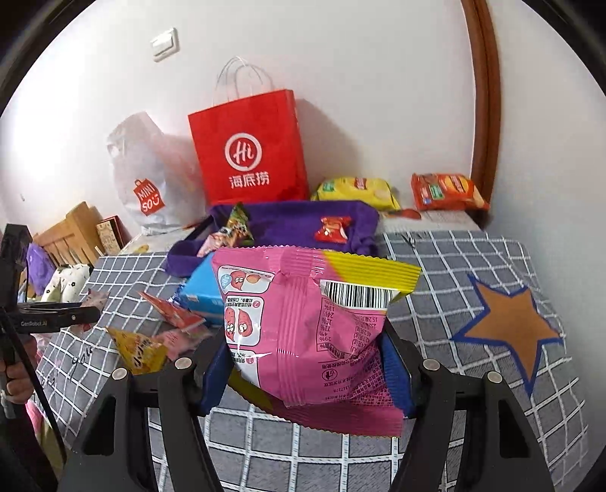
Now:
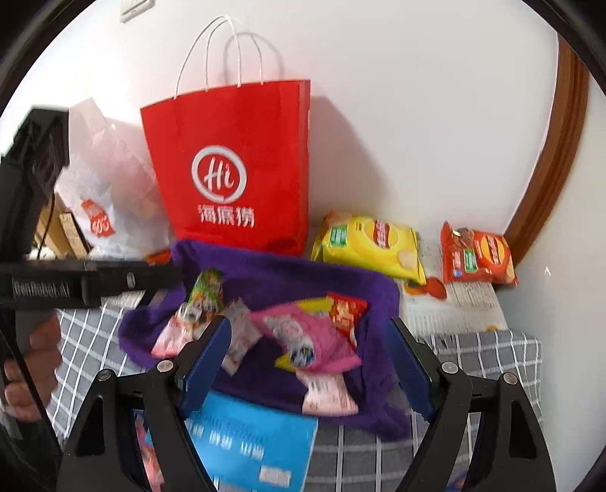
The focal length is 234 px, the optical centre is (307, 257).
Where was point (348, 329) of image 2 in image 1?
[338, 229]
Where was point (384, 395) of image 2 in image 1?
[366, 249]
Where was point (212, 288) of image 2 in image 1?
[242, 218]
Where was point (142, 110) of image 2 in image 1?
[189, 116]
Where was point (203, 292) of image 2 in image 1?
[236, 219]
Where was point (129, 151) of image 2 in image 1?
[173, 148]
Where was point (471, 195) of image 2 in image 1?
[427, 148]
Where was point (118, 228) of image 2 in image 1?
[167, 201]
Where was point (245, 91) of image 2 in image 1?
[255, 98]
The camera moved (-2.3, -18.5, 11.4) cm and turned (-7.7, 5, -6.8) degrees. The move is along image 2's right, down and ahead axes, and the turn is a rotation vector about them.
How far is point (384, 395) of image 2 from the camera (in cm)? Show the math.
Same point in image 1: (366, 249)
Lens distortion: too large to triangulate
Depth ≈ 19.8 cm
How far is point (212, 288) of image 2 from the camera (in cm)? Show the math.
Same point in image 1: (242, 218)
Lens distortion: too large to triangulate
Depth ≈ 28.3 cm
